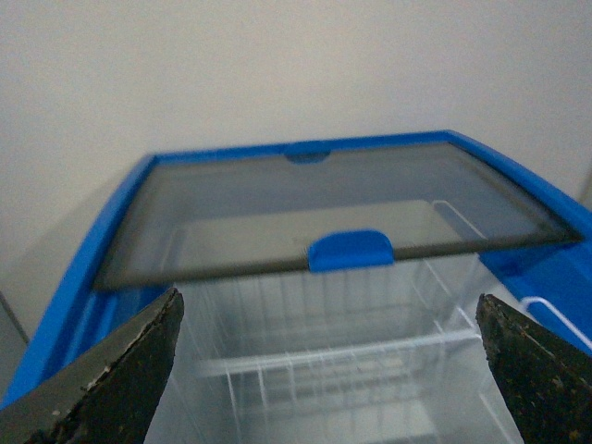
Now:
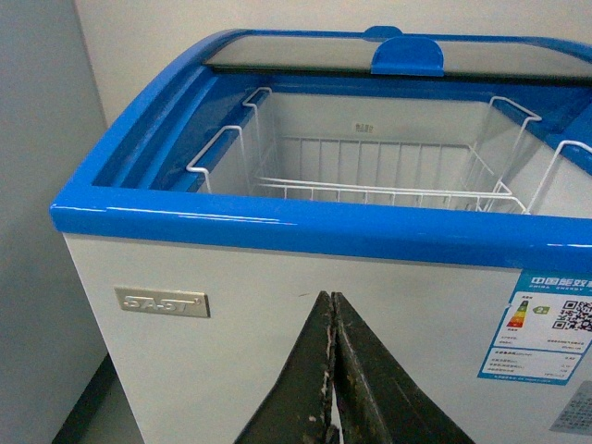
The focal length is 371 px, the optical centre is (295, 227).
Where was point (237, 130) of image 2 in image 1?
hidden
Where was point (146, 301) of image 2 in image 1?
out of view
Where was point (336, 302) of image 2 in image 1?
on the gripper
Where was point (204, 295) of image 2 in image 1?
out of view
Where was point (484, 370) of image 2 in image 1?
out of view
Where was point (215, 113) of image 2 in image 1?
hidden
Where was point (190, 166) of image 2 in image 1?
out of view
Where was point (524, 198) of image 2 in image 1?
hidden
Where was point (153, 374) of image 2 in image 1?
out of view
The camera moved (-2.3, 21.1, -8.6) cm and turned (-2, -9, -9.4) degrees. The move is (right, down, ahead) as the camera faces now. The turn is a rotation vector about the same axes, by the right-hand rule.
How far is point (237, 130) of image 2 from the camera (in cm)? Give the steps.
In image 1: hidden, so can't triangulate
Depth by eye ~ 46.7 cm
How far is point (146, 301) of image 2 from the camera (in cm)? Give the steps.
In image 1: out of view, so can't triangulate
Depth by eye ~ 26.9 cm
